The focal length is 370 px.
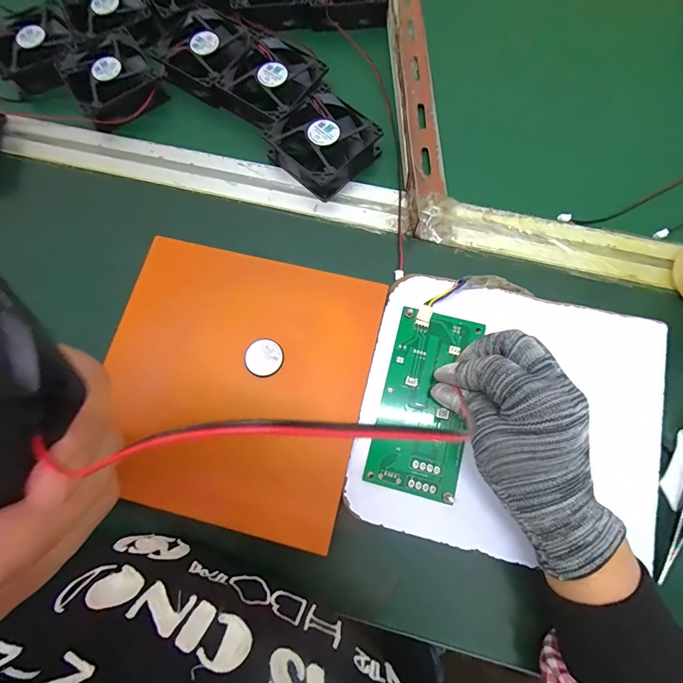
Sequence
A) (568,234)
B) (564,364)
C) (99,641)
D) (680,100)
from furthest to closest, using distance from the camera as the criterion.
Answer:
(680,100)
(568,234)
(564,364)
(99,641)

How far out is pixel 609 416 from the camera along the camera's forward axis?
27.9cm

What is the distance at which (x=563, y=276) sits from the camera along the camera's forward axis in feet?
1.056

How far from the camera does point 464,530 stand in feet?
0.844

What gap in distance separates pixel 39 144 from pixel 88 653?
0.437 m

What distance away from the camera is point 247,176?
13.97 inches

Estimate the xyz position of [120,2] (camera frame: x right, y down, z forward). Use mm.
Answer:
(-231, -353, 389)

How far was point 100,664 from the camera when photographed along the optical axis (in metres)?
0.166

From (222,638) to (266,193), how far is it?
0.332m

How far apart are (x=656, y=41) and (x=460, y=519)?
53.7 centimetres

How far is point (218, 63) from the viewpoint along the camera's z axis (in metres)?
0.380

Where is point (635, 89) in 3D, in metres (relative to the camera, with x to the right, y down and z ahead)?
(0.338, -0.289, 0.428)

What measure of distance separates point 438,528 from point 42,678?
21.8cm

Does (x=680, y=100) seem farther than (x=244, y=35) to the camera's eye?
Yes

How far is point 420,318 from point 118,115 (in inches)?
14.04

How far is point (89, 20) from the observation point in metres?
0.375

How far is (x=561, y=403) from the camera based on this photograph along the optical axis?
7.89 inches

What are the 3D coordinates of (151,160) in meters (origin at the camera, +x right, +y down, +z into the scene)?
(-0.183, -0.174, 0.359)

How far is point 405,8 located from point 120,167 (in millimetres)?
334

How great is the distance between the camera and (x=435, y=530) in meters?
0.259

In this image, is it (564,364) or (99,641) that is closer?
(99,641)

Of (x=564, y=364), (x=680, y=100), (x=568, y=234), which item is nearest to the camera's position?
(x=564, y=364)

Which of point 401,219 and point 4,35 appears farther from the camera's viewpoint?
point 4,35
